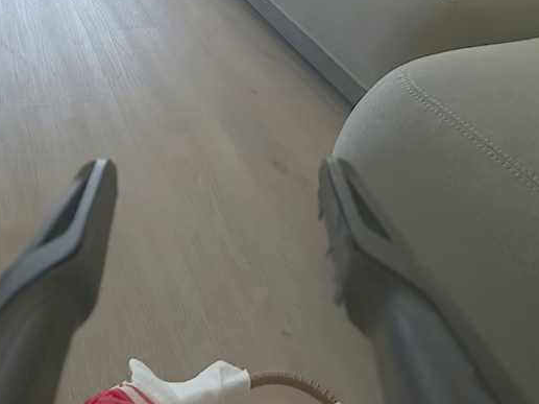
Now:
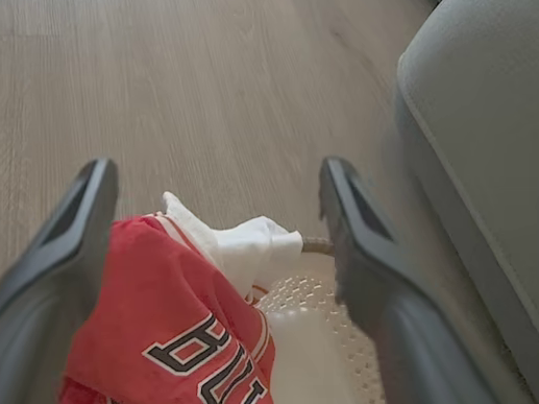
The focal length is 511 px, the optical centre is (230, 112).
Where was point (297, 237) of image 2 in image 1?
[245, 375]
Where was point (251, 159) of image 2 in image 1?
[216, 300]
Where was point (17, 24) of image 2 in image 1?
out of view
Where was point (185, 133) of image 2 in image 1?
[153, 290]
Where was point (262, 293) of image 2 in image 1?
out of view
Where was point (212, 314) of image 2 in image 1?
out of view
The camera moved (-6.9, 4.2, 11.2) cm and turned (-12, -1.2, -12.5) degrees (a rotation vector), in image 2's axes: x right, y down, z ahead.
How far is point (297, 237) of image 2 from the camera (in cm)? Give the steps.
Match in image 1: (245, 375)
Lens distortion: small
Corrected for the turn = (245, 375) rotated by (12, 1.2, 12.5) degrees = (212, 250)
Shift in x = 212 − 297 = -85 px
Pixels from centre = 212 − 230 = -18 px
Depth = (focal length × move right − pixels from centre × move ahead) ÷ shift = (511 × (-6.9) − (-18) × 11.2) ÷ (-85) = (-3525.9 − (-201.6)) ÷ (-85) = -3324.3 ÷ (-85) = 39.1 cm
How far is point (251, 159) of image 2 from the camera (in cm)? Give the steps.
Match in image 1: (216, 300)
Lens distortion: small
Corrected for the turn = (216, 300) rotated by (12, 1.2, 12.5) degrees = (200, 180)
Shift in x = 200 − 251 = -51 px
Pixels from centre = 200 − 230 = -30 px
Depth = (focal length × move right − pixels from centre × move ahead) ÷ shift = (511 × (-6.9) − (-30) × 11.2) ÷ (-51) = (-3525.9 − (-336)) ÷ (-51) = -3189.9 ÷ (-51) = 62.5 cm
